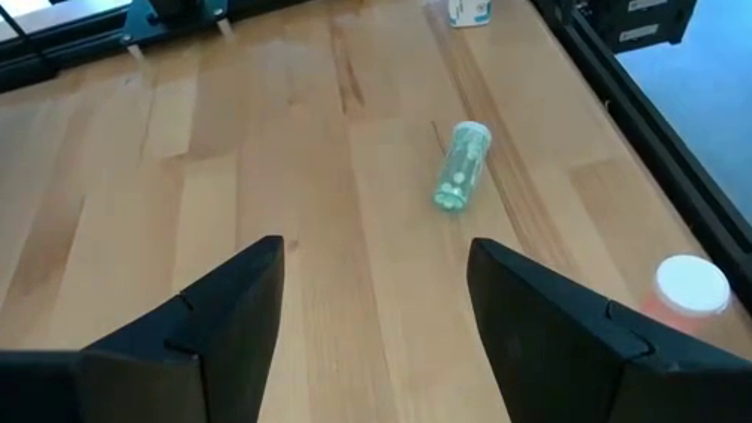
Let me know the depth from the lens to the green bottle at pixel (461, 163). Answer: 32.5cm.
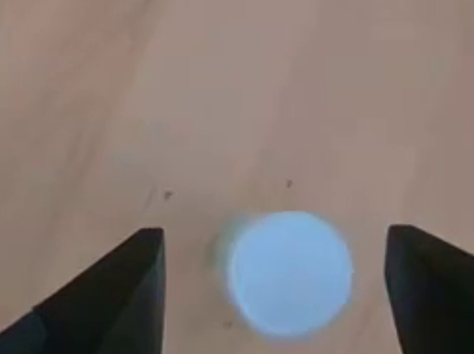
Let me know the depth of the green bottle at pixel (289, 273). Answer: 13.3cm.
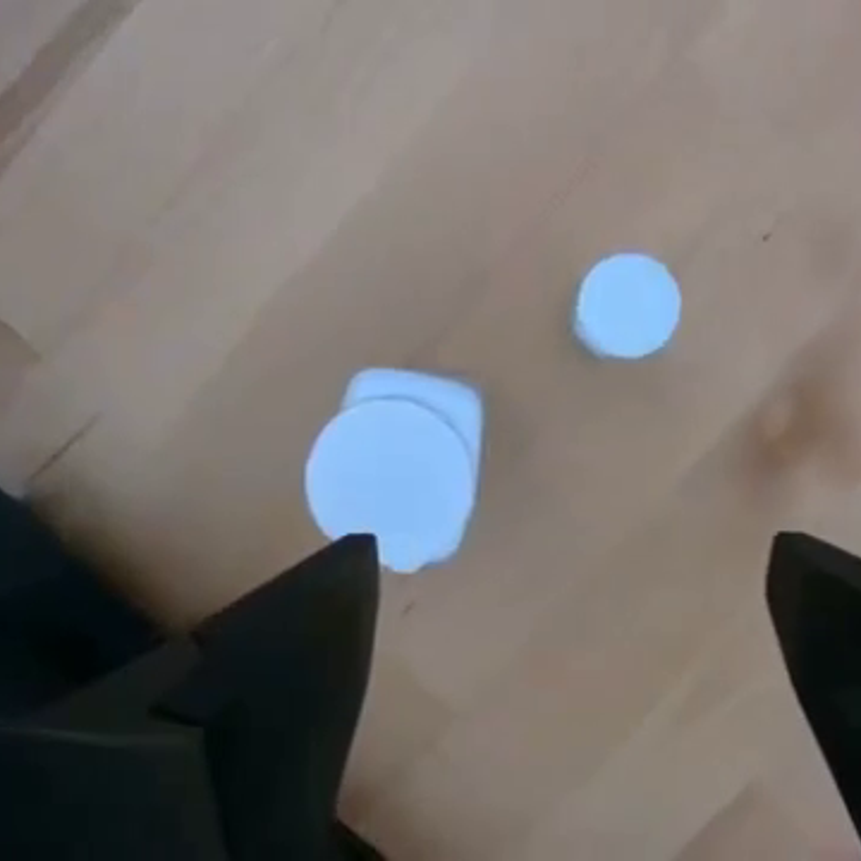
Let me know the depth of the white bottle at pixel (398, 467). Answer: 17.9cm.
